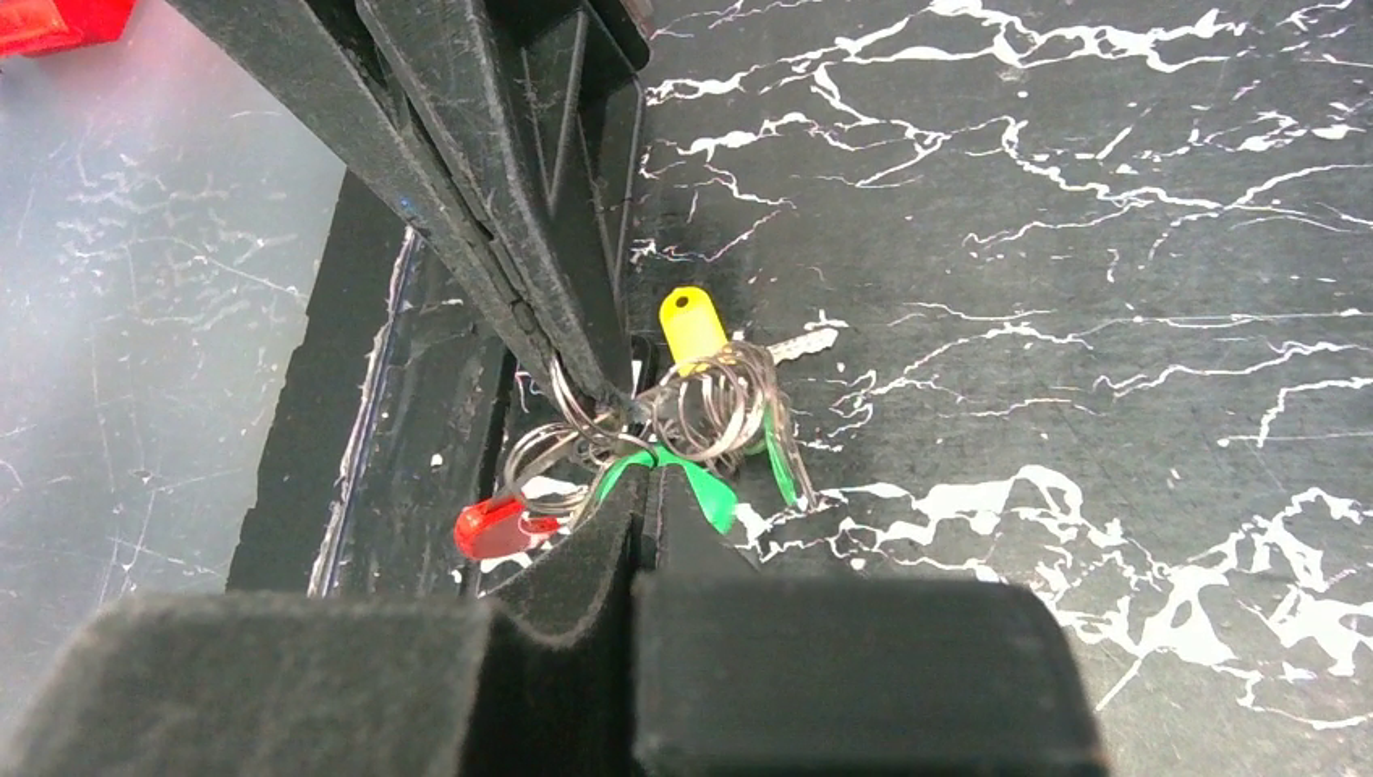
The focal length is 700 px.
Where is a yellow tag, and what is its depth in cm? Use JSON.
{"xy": [688, 316], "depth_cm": 26.3}
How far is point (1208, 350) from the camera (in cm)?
22.9
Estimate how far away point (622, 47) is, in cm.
15.5
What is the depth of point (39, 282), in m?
0.43
